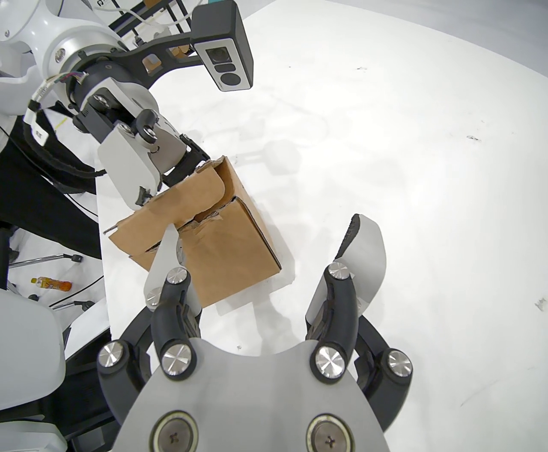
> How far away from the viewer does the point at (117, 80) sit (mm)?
149 millimetres
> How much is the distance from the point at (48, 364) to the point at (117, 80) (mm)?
385 millimetres
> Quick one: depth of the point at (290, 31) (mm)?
373 millimetres
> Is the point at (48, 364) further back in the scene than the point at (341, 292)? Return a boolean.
True
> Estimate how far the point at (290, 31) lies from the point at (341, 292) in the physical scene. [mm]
499 millimetres
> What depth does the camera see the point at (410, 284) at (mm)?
158 millimetres
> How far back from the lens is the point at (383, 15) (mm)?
303 millimetres
